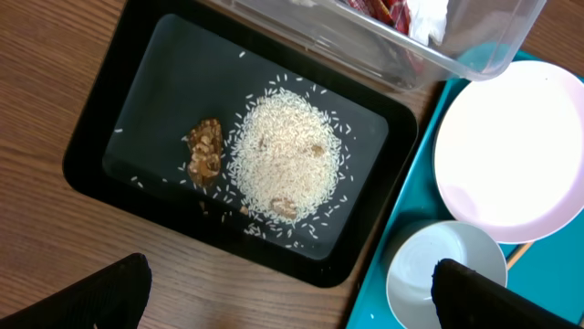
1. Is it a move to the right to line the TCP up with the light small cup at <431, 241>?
yes
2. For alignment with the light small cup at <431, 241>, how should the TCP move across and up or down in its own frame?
14.8 centimeters to the right, 14.0 centimeters down
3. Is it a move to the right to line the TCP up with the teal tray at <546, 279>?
yes
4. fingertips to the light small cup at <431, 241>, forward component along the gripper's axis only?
17.7 centimeters
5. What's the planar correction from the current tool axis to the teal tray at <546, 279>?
29.6 centimeters to the right, 19.8 centimeters down
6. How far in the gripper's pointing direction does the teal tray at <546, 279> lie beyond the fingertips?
17.9 centimeters
